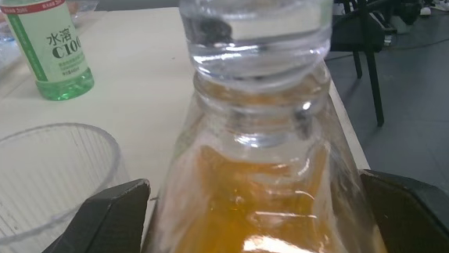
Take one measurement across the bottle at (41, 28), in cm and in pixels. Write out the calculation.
True size ≈ 5.8 cm
Endpoints: (16, 38), (70, 19)
Size in pixels = √((70 - 16)² + (38 - 19)²) = 57 px
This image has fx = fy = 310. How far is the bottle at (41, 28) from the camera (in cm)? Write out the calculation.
Depth = focal length · true size / size in pixels = 310 · 5.8 / 57 = 31.5 cm
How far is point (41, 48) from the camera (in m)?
0.318
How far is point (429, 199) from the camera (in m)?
0.068
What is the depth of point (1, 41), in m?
0.403
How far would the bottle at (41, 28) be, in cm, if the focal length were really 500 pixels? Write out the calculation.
Depth = focal length · true size / size in pixels = 500 · 5.8 / 57 = 50.9 cm
